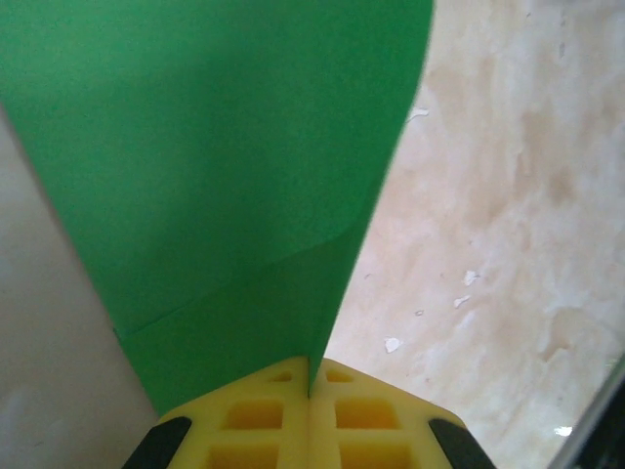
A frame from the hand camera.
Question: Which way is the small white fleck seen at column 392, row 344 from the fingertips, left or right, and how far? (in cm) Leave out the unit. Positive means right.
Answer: 2.9

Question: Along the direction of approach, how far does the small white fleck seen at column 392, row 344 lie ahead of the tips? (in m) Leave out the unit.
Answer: 0.034

